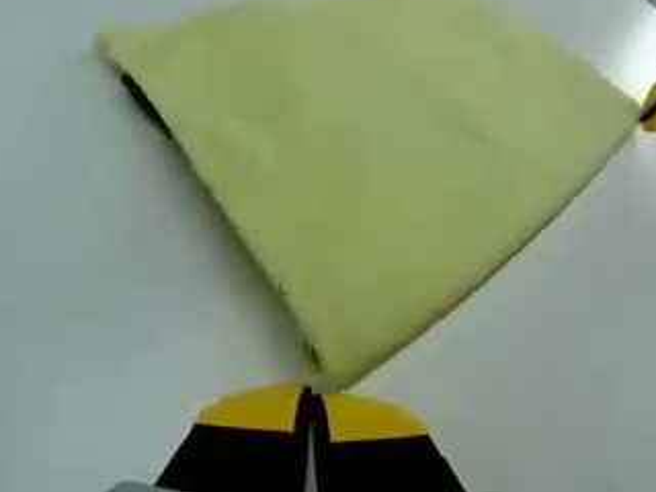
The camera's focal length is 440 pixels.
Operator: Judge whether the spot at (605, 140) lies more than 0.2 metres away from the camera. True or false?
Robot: True
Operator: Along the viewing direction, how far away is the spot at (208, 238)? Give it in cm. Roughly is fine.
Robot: 15
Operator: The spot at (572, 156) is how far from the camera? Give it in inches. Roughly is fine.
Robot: 10
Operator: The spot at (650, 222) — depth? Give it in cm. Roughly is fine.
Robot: 23
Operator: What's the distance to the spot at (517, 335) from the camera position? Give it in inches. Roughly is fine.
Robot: 6
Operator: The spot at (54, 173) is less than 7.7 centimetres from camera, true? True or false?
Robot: False
